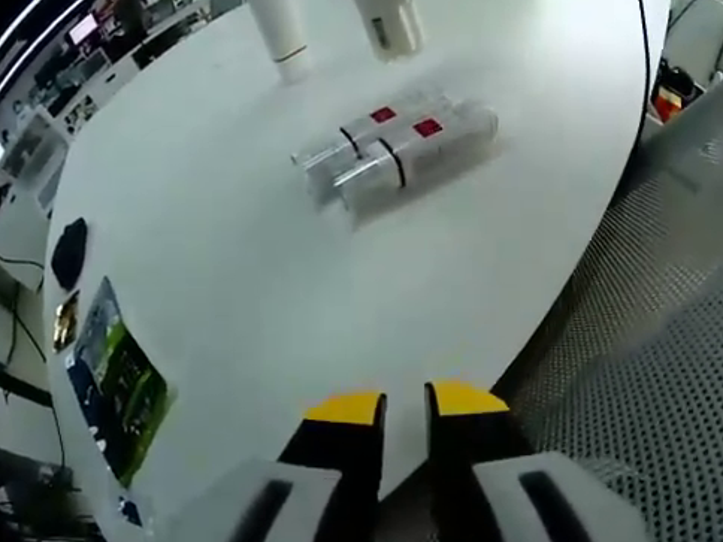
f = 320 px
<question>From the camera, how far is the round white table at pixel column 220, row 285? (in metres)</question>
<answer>0.205 metres</answer>
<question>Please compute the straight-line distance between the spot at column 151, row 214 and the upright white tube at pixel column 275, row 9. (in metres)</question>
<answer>0.242 metres</answer>
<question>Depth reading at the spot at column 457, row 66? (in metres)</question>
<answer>0.265 metres</answer>
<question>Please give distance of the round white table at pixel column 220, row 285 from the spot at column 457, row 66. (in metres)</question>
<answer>0.301 metres</answer>
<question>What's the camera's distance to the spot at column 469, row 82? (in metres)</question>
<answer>0.247 metres</answer>
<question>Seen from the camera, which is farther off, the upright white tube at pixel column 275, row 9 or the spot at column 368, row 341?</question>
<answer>the upright white tube at pixel column 275, row 9</answer>
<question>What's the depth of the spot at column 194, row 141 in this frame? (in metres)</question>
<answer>0.308 metres</answer>
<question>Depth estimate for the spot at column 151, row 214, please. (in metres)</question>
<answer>0.266 metres</answer>
